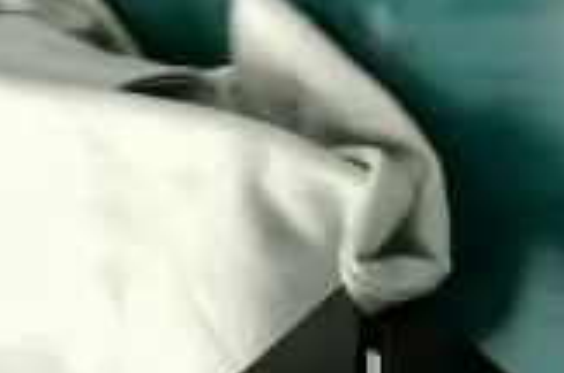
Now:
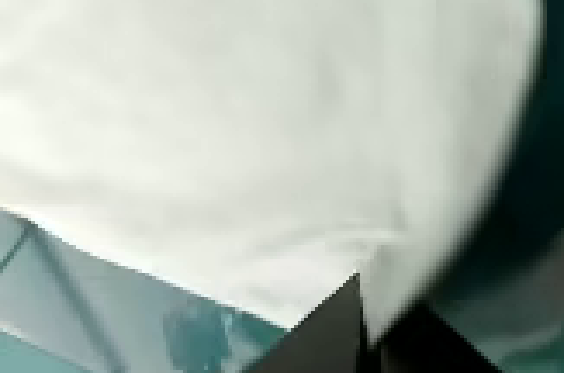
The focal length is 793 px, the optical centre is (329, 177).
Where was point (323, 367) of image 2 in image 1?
on the gripper
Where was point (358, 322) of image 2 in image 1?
on the gripper
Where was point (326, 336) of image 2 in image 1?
on the gripper
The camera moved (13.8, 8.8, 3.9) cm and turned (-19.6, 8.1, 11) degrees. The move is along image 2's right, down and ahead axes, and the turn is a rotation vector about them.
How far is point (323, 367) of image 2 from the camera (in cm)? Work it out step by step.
In image 1: it moves with the camera, so can't triangulate
Depth by eye ≈ 12.1 cm
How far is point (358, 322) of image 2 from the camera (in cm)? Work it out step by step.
In image 1: it moves with the camera, so can't triangulate
Depth by eye ≈ 13.9 cm
